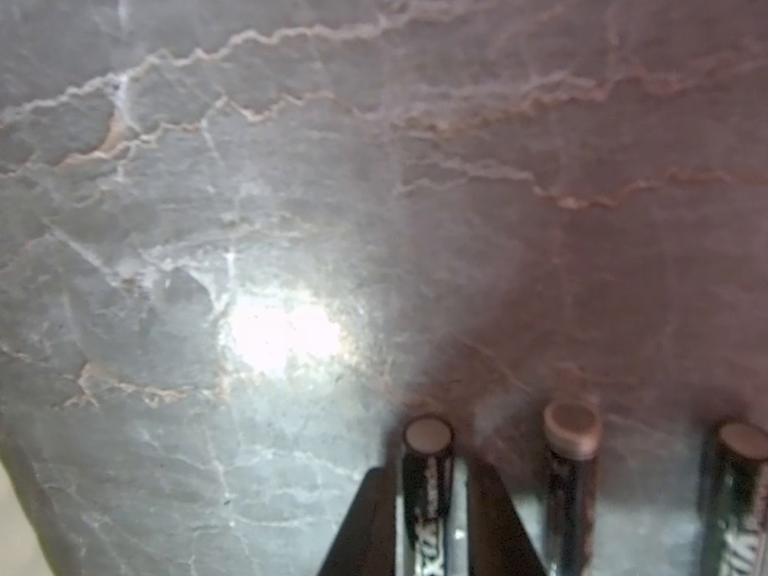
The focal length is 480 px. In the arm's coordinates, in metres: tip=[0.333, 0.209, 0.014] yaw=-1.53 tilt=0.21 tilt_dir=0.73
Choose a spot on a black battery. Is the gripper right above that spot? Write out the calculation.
Black battery: pixel (426, 544)
Going straight down, the gripper lands at: (426, 496)
Error right in the image ≈ 0.001 m
Error up in the image ≈ -0.005 m
Image right, in the arm's axes = (cos(yaw), sin(yaw)) = (cos(-1.53), sin(-1.53)) = (0.041, -0.999)
Image up, in the arm's axes = (-sin(yaw), cos(yaw)) = (0.999, 0.041)
Move = error right × image right + error up × image up = 0.001 × (0.041, -0.999) + (-0.005) × (0.999, 0.041) = (-0.005, -0.001) m
Target = tip + move = (0.333, 0.209) + (-0.005, -0.001) = (0.328, 0.208) m
Distance to move = √((-0.005)² + (-0.001)²) = 0.005 m
Lined up (within 0.02 m)? 0.005 < 0.02, so yes
